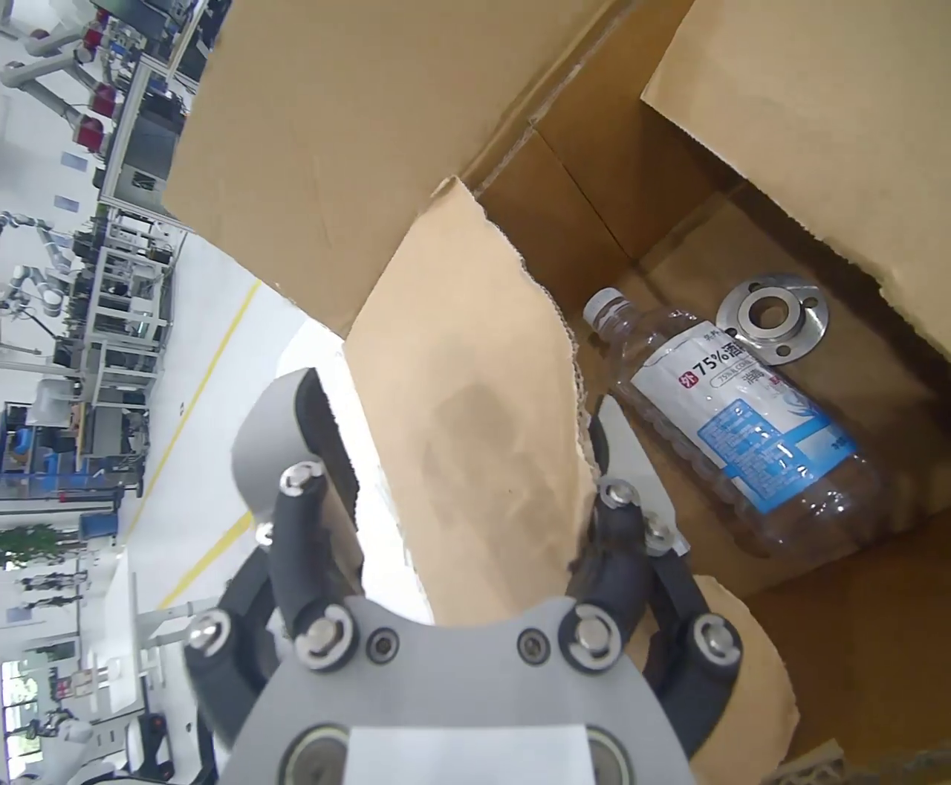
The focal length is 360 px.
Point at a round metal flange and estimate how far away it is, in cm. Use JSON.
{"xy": [777, 344], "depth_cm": 20.7}
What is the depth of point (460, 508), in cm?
14.2
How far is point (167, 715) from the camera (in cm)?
280.8
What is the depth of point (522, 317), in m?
0.13
